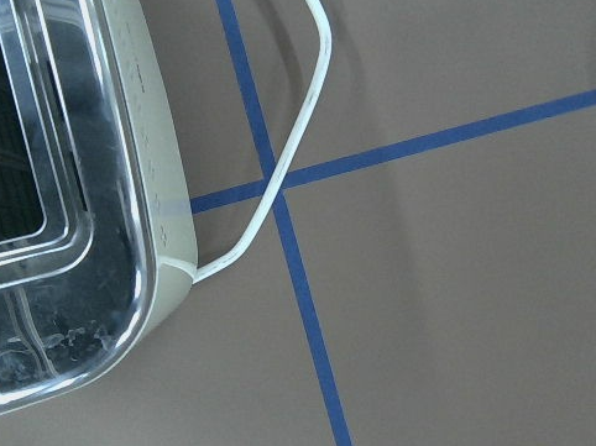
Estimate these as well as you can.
camera-to-point (67, 192) distance: 187mm
camera-to-point (202, 279) distance: 368mm
camera-to-point (137, 293) distance: 190mm
